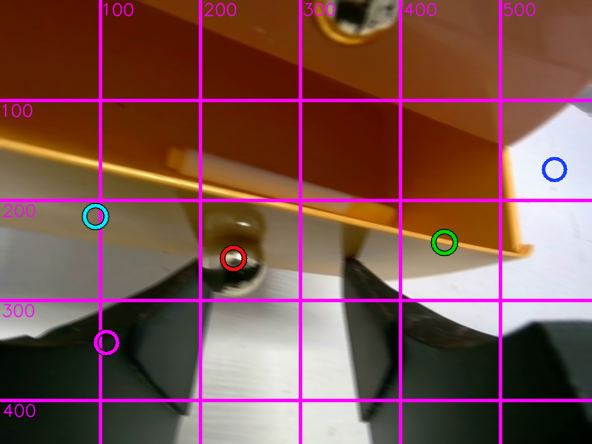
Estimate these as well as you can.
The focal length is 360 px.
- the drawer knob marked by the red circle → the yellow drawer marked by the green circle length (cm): 7.1
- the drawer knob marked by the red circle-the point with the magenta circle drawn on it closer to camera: point with the magenta circle drawn on it
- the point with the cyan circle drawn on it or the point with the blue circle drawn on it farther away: point with the blue circle drawn on it
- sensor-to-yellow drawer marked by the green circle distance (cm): 12.4
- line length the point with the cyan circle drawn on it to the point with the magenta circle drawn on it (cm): 7.2
